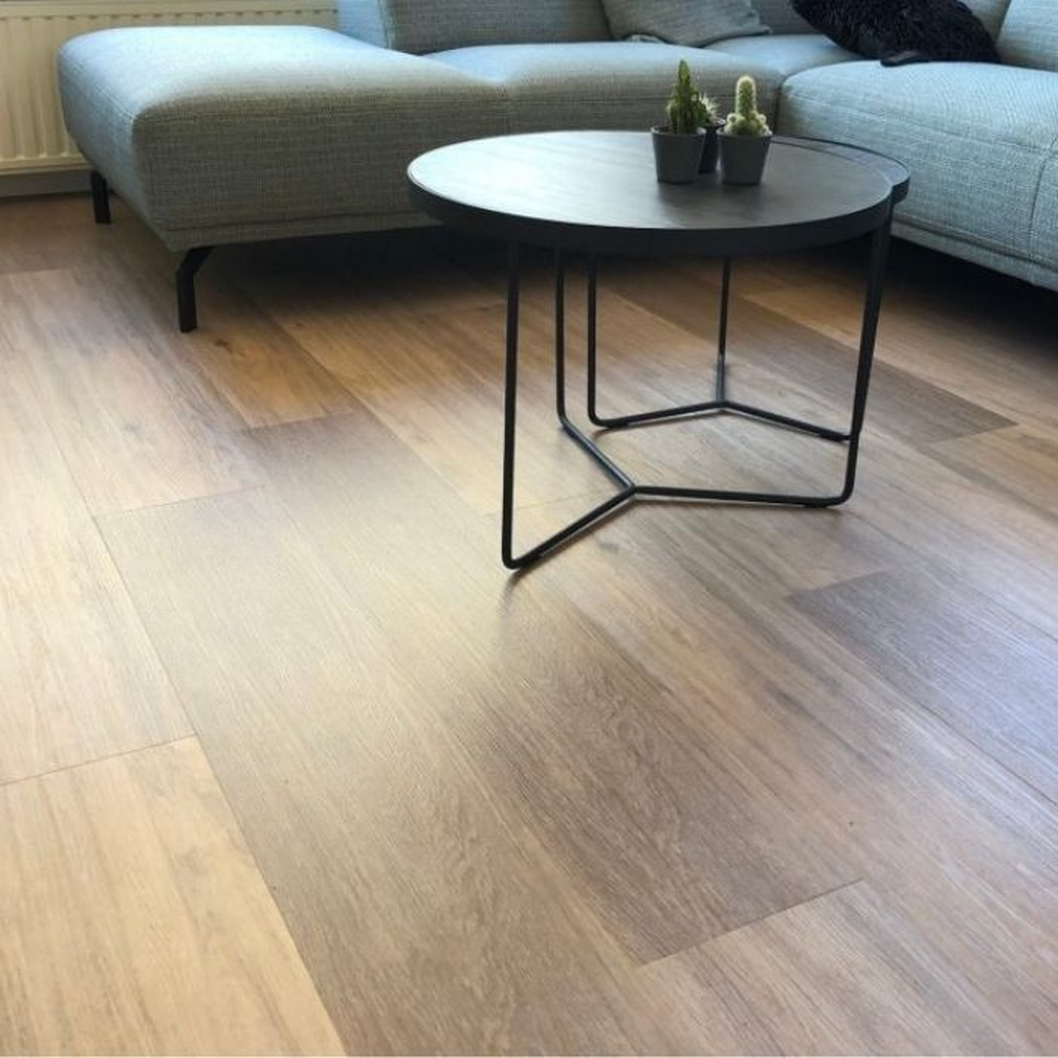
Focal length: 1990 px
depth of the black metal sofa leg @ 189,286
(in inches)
147.4 in
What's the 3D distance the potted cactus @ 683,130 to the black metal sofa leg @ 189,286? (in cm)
123.8 cm
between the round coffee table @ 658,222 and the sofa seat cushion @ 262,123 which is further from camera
The sofa seat cushion
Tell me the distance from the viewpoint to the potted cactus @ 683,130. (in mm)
2864 mm
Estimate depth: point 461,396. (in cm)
346.1 cm
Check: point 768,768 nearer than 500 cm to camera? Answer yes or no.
Yes
